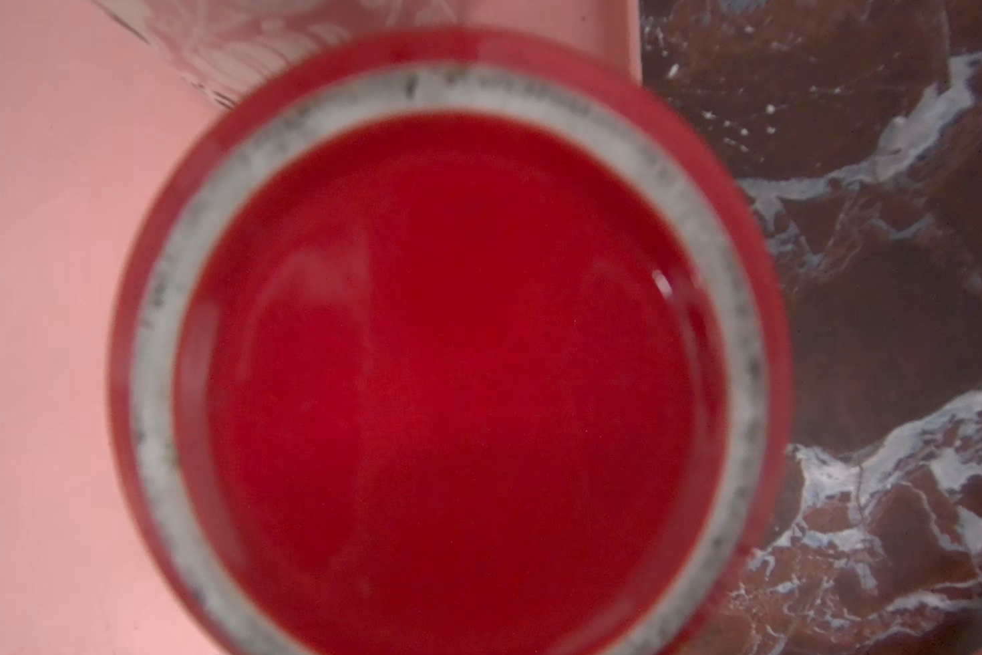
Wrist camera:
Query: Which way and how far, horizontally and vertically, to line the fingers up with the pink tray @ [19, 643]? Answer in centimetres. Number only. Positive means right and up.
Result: -14.6, -5.4
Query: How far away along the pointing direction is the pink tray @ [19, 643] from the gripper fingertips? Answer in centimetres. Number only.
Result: 3.0
